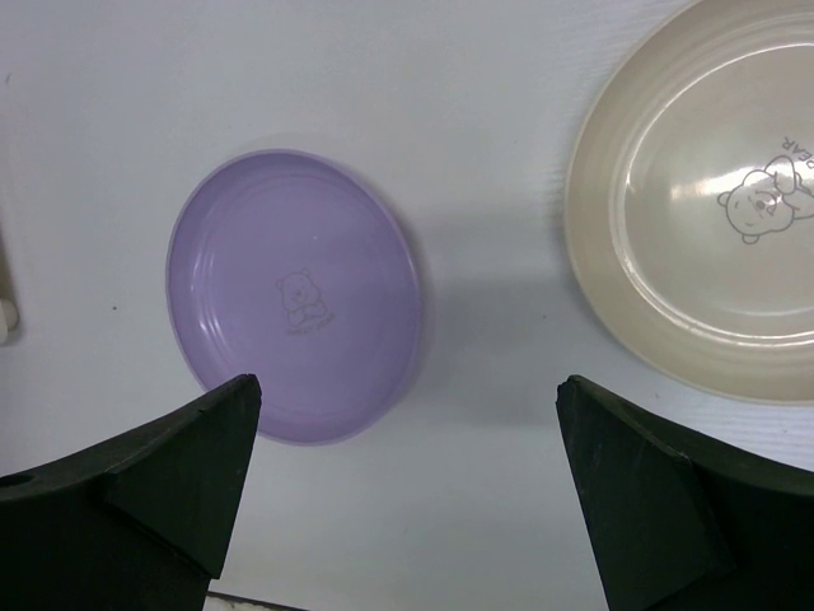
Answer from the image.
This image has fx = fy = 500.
Input: Of two statements, 'the cream plate at 691,196 is left of the centre' and 'the cream plate at 691,196 is right of the centre', which is false, the first or the second?
A) the second B) the first
Output: B
Input: Which image direction, left or right, takes a centred tool away from the cream plate at 691,196?
A) right B) left
Output: B
